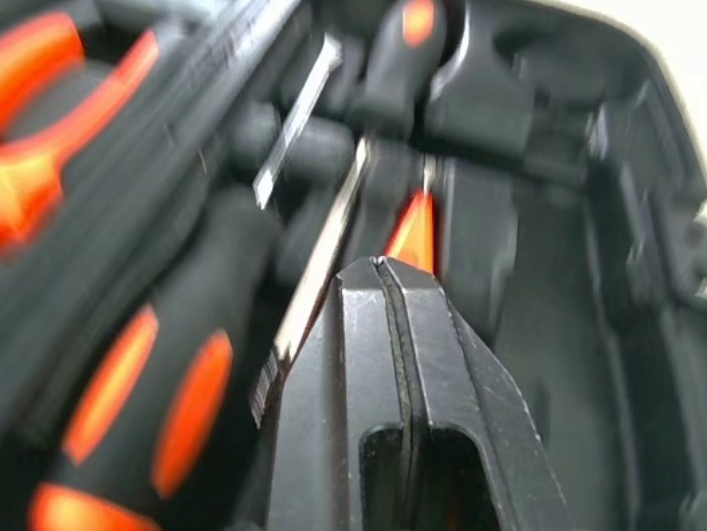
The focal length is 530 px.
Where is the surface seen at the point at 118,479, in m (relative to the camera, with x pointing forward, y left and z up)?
(0.087, 0.039, -0.036)

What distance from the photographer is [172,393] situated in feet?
0.32

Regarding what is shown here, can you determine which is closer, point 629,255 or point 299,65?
point 629,255

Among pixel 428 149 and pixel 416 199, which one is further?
pixel 428 149

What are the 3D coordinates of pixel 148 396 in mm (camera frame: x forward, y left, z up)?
(95, 37, -24)

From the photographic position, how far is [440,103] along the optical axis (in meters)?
0.17

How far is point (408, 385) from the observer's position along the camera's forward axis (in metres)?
0.06

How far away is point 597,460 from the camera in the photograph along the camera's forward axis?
124 mm

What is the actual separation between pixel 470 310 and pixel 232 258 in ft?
0.18

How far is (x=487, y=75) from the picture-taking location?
0.590ft

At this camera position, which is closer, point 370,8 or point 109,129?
point 109,129

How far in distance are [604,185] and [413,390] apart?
0.421 ft

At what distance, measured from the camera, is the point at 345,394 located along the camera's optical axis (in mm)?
60

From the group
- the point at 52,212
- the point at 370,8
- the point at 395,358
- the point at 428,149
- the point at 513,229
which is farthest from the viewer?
the point at 370,8

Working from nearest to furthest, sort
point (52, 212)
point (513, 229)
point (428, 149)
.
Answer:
point (52, 212)
point (513, 229)
point (428, 149)

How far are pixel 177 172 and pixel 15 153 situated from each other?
0.131 ft

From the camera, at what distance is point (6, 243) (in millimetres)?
113

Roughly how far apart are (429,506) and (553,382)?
0.08 metres

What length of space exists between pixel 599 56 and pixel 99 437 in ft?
0.69

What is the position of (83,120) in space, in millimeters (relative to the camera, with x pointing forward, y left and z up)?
(136, 72, 39)

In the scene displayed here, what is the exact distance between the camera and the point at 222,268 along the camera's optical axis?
0.12 m

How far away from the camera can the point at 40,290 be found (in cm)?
10.2

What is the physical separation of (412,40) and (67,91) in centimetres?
11.2
